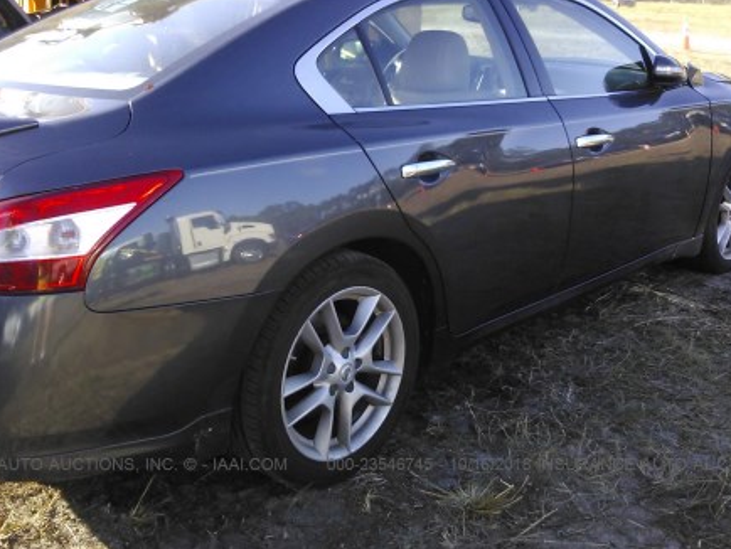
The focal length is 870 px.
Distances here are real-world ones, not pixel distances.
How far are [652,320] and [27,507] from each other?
2.77m

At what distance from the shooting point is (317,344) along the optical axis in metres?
2.54

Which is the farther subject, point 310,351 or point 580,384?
point 580,384

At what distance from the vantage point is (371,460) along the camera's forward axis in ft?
9.27

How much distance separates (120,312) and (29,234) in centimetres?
27

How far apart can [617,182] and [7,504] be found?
2.54 meters

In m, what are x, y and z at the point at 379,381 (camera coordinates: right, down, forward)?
(0.04, 0.35, 2.81)

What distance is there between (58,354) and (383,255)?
3.73 ft

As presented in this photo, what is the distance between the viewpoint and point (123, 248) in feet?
6.53

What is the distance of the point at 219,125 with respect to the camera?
2275 millimetres

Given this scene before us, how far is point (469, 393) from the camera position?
3.34 metres

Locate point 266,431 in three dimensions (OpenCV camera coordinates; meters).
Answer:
(-0.28, 0.44, 2.42)

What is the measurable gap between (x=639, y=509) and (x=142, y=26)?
2.18 meters

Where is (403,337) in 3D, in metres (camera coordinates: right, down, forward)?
(0.12, 0.20, 2.80)

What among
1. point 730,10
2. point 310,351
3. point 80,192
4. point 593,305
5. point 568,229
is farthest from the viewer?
point 730,10

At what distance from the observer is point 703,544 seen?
8.26ft

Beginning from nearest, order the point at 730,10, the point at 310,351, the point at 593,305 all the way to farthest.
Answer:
the point at 310,351
the point at 593,305
the point at 730,10

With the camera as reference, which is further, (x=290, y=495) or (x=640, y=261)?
(x=640, y=261)

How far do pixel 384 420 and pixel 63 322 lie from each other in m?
1.21

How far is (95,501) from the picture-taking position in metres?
2.60

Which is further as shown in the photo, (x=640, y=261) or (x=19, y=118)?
(x=640, y=261)

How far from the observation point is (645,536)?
2561 millimetres

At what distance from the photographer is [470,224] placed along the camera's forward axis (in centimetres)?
291
